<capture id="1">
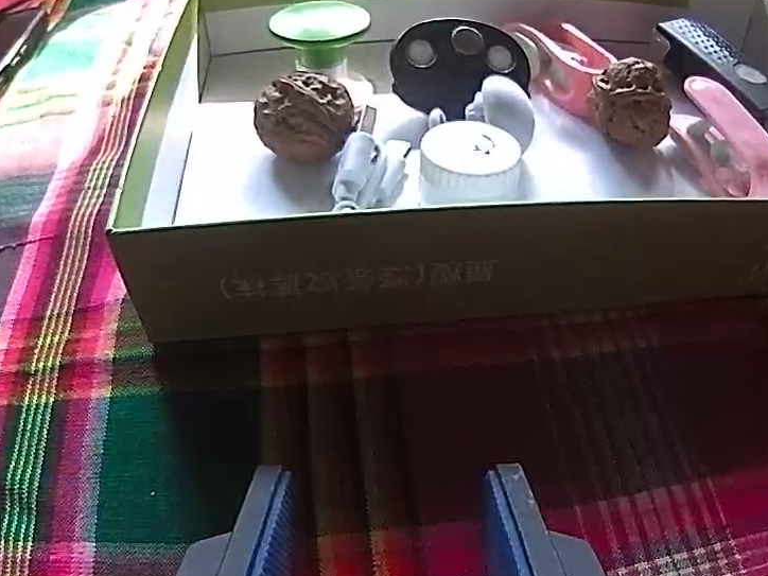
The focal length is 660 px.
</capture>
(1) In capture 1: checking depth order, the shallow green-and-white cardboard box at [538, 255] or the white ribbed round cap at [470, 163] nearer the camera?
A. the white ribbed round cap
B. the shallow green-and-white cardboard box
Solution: B
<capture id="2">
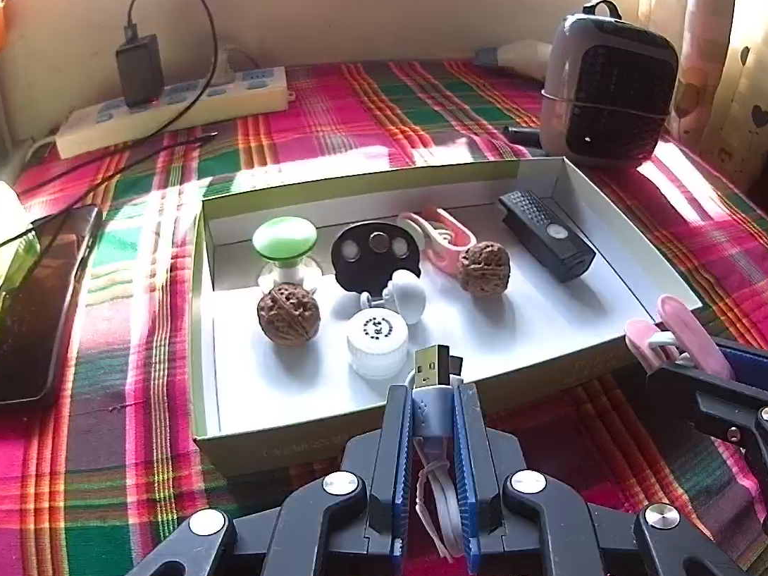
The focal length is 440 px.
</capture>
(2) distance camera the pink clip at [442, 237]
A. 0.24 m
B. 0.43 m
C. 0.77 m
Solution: A
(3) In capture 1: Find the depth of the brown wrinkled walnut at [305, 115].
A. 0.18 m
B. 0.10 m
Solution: A
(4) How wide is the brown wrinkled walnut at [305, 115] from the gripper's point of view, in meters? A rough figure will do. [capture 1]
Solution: 0.03 m
